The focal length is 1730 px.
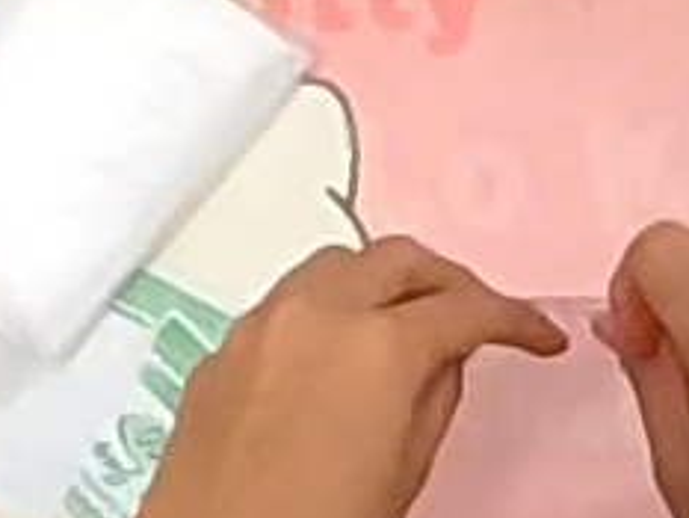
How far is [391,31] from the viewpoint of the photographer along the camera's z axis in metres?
0.76

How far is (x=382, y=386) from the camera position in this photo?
409 mm

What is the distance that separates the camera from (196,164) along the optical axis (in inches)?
28.13

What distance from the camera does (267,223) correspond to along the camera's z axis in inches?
28.09

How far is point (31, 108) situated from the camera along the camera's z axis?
69.5 cm

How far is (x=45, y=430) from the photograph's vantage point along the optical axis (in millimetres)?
671

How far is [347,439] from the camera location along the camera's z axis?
0.40 meters
